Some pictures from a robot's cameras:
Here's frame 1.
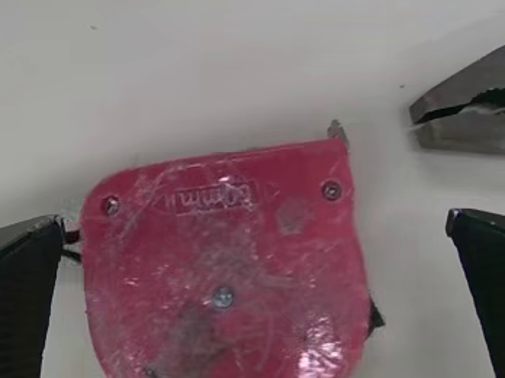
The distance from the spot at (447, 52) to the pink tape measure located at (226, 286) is 3.5 inches.
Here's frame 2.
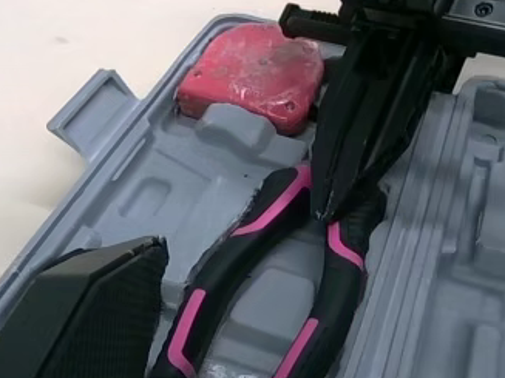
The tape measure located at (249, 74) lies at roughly 11.1 inches from the camera.
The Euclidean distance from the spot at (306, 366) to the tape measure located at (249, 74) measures 5.8 inches.
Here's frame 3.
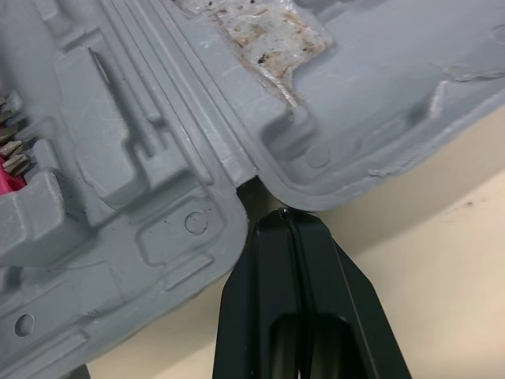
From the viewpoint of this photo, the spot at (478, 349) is 3.7 inches away.
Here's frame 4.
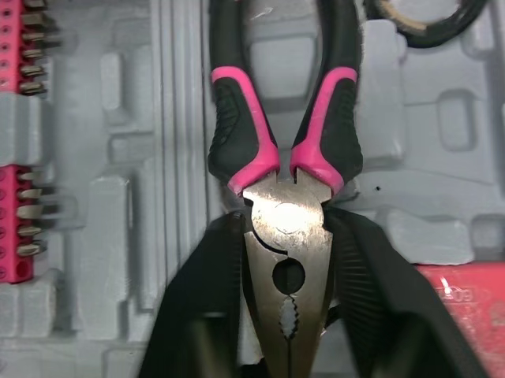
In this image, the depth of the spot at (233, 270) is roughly 2.7 inches.
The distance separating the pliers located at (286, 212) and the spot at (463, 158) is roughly 3.3 inches.
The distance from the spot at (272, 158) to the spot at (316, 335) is 2.1 inches.
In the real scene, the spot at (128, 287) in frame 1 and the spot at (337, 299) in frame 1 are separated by 1.6 inches, point to point.
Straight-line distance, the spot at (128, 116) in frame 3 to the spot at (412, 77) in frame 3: 4.1 inches.
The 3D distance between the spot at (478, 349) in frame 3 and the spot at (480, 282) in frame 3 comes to 0.8 inches.
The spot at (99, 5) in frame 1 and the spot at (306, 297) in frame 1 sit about 3.7 inches from each other.
